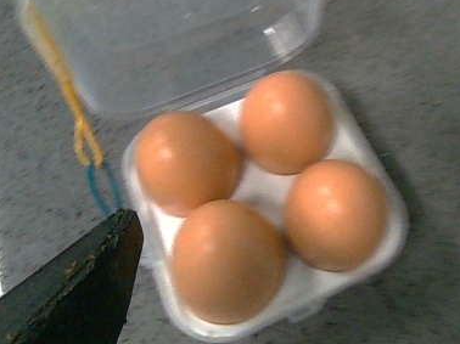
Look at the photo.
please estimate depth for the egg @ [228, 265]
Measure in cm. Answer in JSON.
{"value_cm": 15.9}
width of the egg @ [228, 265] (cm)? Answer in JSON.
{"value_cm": 3.9}
